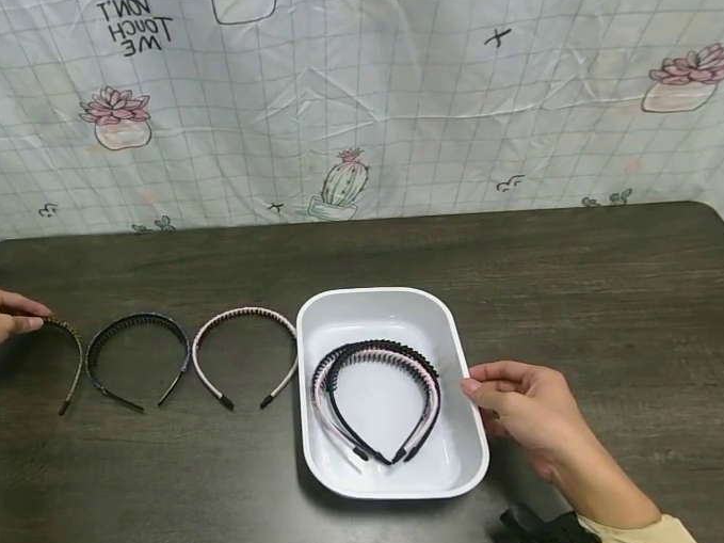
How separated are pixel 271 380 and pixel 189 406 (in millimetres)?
97

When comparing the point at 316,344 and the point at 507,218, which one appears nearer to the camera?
the point at 316,344

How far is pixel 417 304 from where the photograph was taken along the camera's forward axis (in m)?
0.582

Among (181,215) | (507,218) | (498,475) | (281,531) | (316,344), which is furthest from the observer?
(507,218)

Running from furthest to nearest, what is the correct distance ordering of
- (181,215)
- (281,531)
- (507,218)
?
1. (507,218)
2. (181,215)
3. (281,531)

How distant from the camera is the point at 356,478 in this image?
48.7 centimetres

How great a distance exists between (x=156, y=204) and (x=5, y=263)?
23.8cm

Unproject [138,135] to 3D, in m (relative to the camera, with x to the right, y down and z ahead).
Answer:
(-0.262, -0.180, 0.583)

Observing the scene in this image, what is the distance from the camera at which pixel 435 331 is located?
1.927 ft

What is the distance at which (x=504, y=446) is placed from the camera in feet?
1.806

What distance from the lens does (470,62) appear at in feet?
1.894

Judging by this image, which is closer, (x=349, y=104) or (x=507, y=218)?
(x=349, y=104)

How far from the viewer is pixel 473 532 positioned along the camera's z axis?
1.603 ft

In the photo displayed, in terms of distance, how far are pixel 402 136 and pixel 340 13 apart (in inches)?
6.94

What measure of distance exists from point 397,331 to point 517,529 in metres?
0.234

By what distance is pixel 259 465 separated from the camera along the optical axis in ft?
1.651

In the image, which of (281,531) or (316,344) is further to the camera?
(316,344)

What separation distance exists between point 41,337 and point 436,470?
0.493 metres

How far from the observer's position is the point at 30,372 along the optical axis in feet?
1.800

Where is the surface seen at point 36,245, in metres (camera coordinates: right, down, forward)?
(-0.467, -0.046, 0.674)

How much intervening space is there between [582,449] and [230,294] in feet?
1.350

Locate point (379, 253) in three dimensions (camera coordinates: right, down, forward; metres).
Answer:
(0.021, -0.026, 0.712)

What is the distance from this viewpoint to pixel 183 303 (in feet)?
2.049
